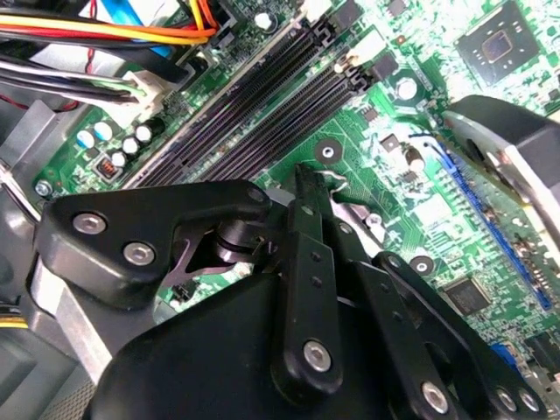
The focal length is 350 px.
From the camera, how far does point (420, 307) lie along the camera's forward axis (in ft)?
0.345

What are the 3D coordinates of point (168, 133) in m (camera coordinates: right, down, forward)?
(-0.048, -0.033, 0.151)

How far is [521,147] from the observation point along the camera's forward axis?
76 mm

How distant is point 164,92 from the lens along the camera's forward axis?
0.133m

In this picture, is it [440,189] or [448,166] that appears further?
[440,189]

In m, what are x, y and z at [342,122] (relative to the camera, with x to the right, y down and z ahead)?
(0.026, -0.036, 0.143)

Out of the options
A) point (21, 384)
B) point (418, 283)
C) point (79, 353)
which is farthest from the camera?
point (21, 384)

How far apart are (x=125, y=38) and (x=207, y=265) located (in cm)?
6.9

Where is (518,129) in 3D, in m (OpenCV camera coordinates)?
(0.055, -0.018, 0.079)

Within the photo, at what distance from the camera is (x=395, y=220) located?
0.526ft

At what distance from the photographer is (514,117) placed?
0.083 m

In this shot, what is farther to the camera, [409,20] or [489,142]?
[409,20]

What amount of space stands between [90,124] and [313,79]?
0.101 meters

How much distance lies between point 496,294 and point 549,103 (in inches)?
3.70

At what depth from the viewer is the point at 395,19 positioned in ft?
0.408

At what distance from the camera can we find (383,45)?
112 millimetres

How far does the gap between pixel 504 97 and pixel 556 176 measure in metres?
0.071

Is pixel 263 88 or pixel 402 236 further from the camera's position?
pixel 402 236

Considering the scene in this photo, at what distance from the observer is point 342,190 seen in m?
0.157

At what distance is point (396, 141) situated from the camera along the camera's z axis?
142 mm

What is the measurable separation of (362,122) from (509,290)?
0.115m

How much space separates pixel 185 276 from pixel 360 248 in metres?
0.058

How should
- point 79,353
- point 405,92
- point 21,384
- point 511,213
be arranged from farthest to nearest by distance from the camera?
point 21,384
point 405,92
point 511,213
point 79,353
